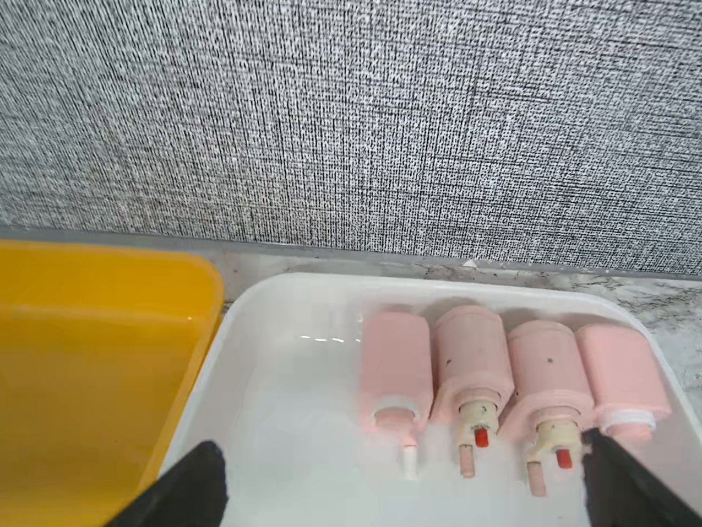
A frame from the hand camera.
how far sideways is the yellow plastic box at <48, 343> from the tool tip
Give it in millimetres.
left by 327 mm
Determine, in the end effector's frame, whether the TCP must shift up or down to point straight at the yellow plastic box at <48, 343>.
down
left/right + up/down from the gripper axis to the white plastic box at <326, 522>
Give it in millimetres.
left by 56 mm, down by 192 mm
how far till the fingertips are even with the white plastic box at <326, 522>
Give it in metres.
0.095 m
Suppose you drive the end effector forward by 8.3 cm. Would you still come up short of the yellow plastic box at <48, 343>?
yes
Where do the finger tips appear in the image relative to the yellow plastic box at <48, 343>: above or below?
below
